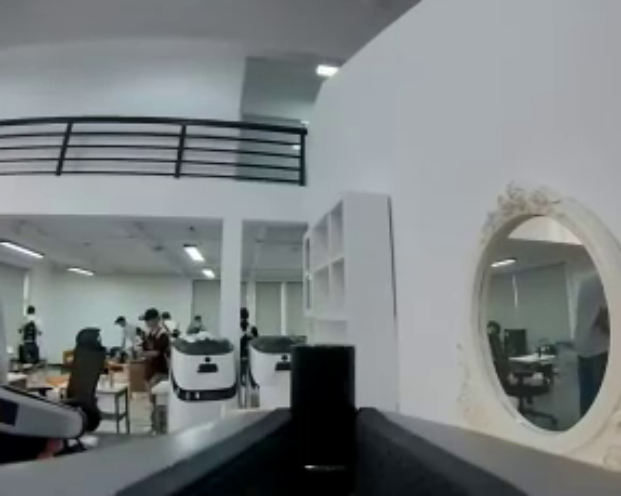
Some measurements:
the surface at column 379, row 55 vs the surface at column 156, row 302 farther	The surface at column 156, row 302.
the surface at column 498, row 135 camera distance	3 ft.
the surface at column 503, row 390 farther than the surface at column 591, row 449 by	1 ft.
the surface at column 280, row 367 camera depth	9 ft.
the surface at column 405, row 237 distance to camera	5 ft.
